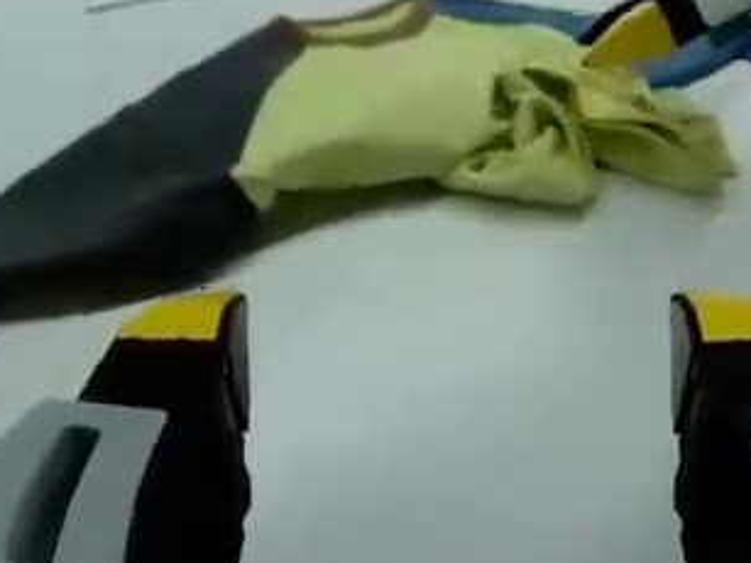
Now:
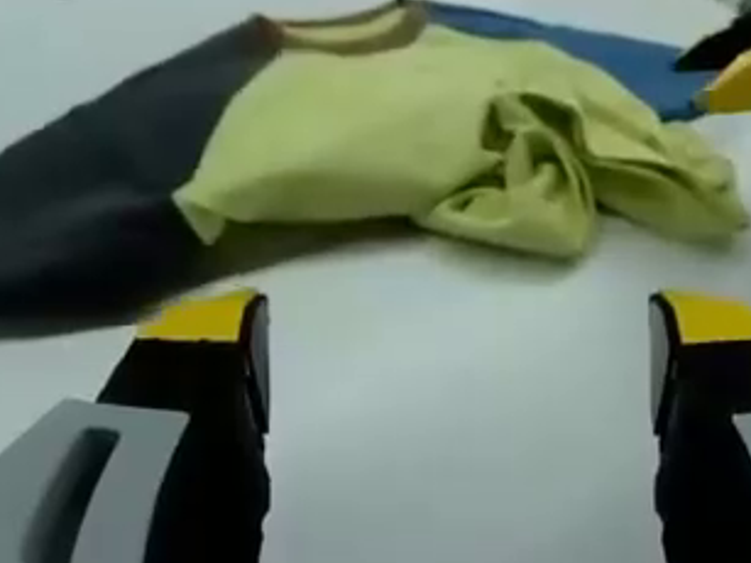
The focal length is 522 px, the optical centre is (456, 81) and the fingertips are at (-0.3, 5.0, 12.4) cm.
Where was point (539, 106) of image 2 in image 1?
[540, 78]
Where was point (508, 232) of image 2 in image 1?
[519, 187]
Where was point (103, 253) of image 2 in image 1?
[166, 228]
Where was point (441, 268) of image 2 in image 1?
[463, 221]
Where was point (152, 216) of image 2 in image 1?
[210, 192]
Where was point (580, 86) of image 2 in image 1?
[577, 61]
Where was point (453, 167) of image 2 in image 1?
[468, 135]
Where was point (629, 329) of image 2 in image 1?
[630, 273]
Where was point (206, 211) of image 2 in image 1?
[259, 182]
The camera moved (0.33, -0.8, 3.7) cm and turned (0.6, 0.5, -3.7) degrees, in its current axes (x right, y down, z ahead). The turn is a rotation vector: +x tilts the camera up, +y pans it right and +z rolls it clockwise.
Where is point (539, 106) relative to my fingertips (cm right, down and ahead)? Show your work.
Match in image 1: (540, 78)
Lens distortion: small
With the camera's turn undone = (540, 78) rotated by (-0.6, -0.5, 3.7) degrees = (535, 89)
Shift in y = 89 - 106 = -17 px
Pixels from centre = 89 - 81 = 8 px
Depth = (focal length · move down - pixels from centre · move ahead) / shift = (522 · (-0.8) - 8 · 3.7) / (-17) = (-417.6 - 29.6) / (-17) = -447.2 / (-17) = 26.3 cm
Right of the camera = (x - centre x) · depth / focal length = (539 - 456) · 26.3 / 522 = 4.2 cm
Down from the camera = (y - centre y) · depth / focal length = (106 - 81) · 26.3 / 522 = 1.3 cm
Offset = (right, down, depth) - fingertips = (4.2, 1.3, 26.3) - (-0.3, 5.0, 12.4) = (4.5, -3.7, 13.9) cm
Between the fingers? no
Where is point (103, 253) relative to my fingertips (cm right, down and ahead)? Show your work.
Match in image 1: (166, 228)
Lens distortion: too large to triangulate
Estimated depth ≈ 15.9 cm
Right of the camera ≈ -13.6 cm
Down from the camera ≈ 6.6 cm
Offset = (right, down, depth) - fingertips = (-13.6, 6.6, 15.9) - (-0.3, 5.0, 12.4) = (-13.3, 1.6, 3.5) cm
Between the fingers? no
